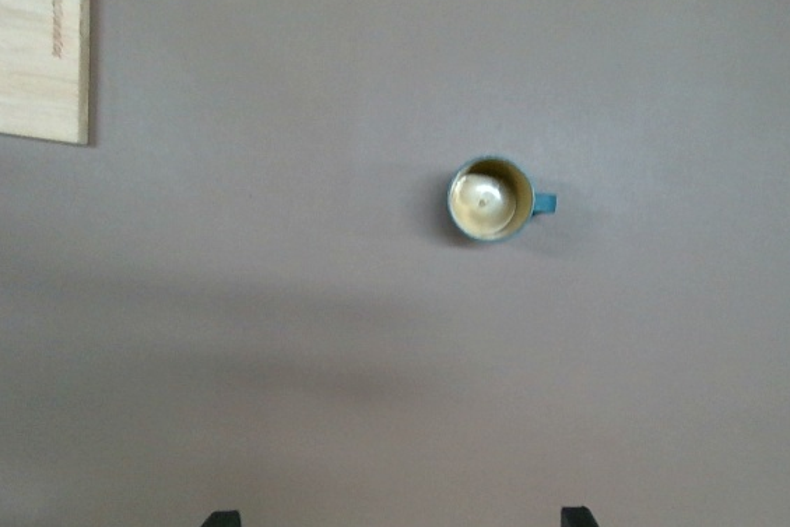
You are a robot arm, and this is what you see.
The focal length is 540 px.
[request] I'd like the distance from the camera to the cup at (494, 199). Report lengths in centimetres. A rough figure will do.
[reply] The depth is 61 centimetres.
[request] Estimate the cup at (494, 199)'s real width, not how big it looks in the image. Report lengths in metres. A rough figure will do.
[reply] Something like 0.09 metres.
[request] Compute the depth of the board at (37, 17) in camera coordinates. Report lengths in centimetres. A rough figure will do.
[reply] Looks like 56 centimetres.
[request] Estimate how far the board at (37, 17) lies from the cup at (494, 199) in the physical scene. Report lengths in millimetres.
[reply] It comes to 516 millimetres.
